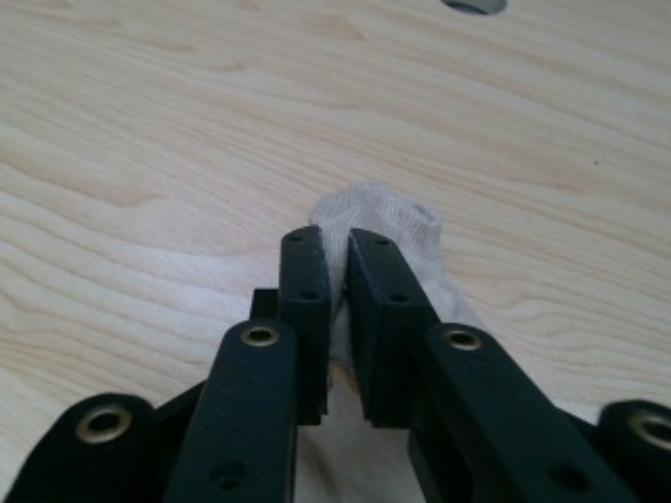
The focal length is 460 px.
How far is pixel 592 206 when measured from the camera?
213 millimetres

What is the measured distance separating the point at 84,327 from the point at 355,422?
0.312 ft

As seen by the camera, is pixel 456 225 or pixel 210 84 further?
pixel 210 84

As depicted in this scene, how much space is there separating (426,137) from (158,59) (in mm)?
146

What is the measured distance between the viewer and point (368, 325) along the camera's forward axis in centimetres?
8.5

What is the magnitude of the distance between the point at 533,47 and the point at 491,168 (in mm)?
116

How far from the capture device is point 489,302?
0.579 ft

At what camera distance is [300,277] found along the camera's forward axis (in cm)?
8.6

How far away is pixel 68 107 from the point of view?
206mm

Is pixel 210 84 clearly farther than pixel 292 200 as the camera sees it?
Yes

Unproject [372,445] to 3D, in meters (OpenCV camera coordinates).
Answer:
(0.011, 0.058, 0.138)

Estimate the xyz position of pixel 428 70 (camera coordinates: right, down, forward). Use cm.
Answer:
(5.1, -10.0, 25.6)

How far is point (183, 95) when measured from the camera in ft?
0.723

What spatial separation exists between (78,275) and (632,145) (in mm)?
263

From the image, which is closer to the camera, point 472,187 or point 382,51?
point 472,187

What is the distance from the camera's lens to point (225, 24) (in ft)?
0.852

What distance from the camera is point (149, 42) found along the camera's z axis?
24.2 centimetres
